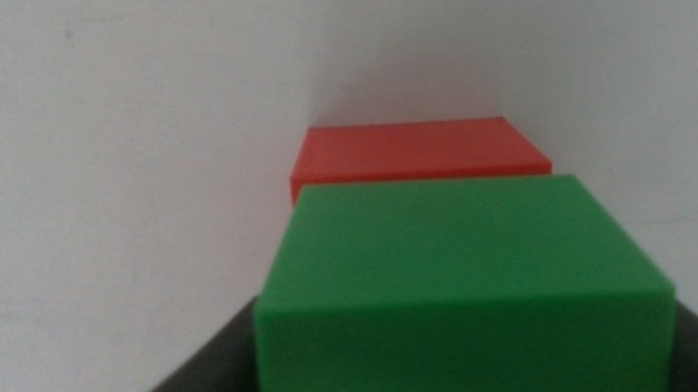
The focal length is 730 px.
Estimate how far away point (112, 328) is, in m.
0.19
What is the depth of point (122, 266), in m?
0.19
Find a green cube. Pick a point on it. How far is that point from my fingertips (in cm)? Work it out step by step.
Where the fingertips would meet: pixel (462, 347), depth ≈ 11.9 cm
Green cube: pixel (465, 302), depth ≈ 9.7 cm
Ahead = object depth - fingertip depth = 9.7 - 11.9 = -2.2 cm
Right of the fingertips ≈ 0.0 cm
Down from the fingertips ≈ -1.2 cm
Distance = √(ahead² + right² + down²) = √((-2.2)² + 0.0² + (-1.2)²) = 2.5 cm
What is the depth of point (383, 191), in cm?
15.0
